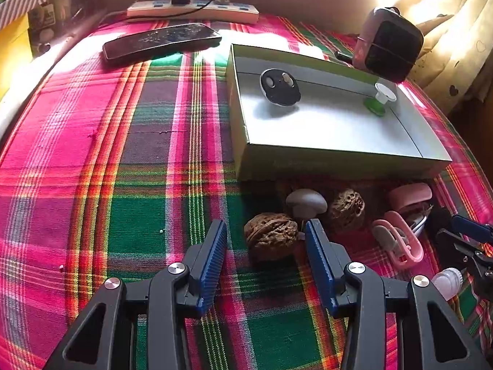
> After exchanging the positions of the walnut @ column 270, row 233 and the phone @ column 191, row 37, would the camera see the phone as the more distant of the two?
no
> To push the walnut away from the phone, which side of the walnut does my hand go on, left or right, from the camera's view?
left
> Tap the walnut on its right side, camera view. Does the walnut end up farther or closer, relative to the phone?
closer
> If a point cloud filter discards everything beyond a cutoff distance, which of the walnut or the phone could survive while the other is cut?
the walnut
